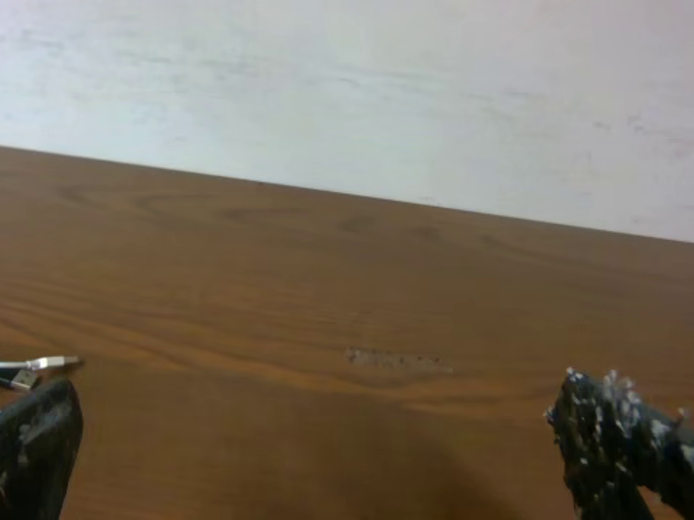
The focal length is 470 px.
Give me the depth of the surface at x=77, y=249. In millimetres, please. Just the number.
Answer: 430
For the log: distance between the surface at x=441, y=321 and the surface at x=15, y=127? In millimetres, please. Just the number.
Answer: 613
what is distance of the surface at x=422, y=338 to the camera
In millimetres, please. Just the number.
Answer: 390
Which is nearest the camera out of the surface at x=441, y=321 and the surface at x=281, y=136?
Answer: surface at x=441, y=321
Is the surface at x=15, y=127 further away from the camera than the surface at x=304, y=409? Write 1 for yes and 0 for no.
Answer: 1
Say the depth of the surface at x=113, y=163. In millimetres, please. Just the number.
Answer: 611
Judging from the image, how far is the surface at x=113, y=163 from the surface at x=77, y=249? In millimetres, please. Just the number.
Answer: 225
